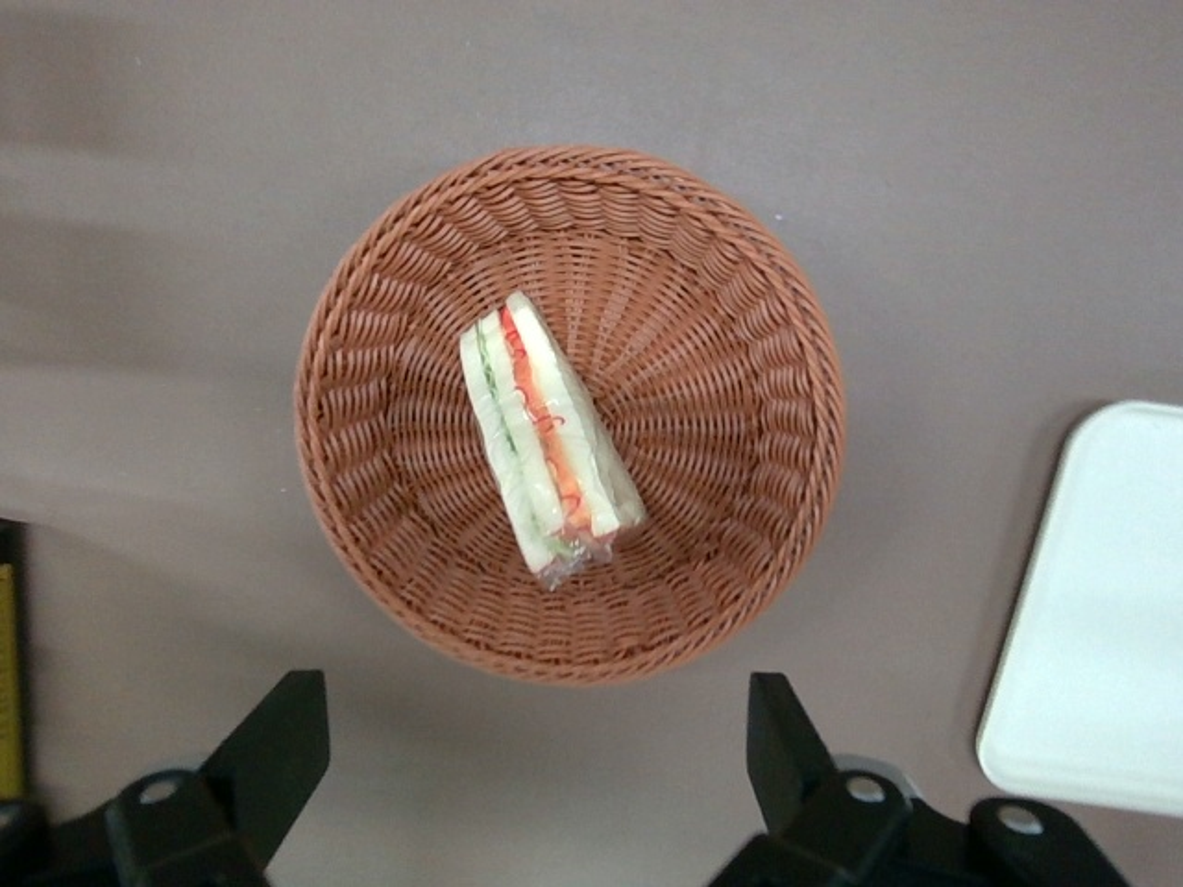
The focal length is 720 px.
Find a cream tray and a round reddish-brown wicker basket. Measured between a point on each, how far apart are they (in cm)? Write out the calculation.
Cream tray: pixel (1109, 612), depth ≈ 44.8 cm
Round reddish-brown wicker basket: pixel (721, 333), depth ≈ 40.4 cm
Difference across the image ≈ 30.3 cm
Depth difference = 44.8 - 40.4 = 4.4 cm
Total distance = sqrt(difference across the image^2 + depth difference^2) = sqrt(30.3^2 + 4.4^2) = 30.6 cm
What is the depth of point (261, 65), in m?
0.393
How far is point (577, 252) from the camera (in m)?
0.396
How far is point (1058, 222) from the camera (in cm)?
39.5
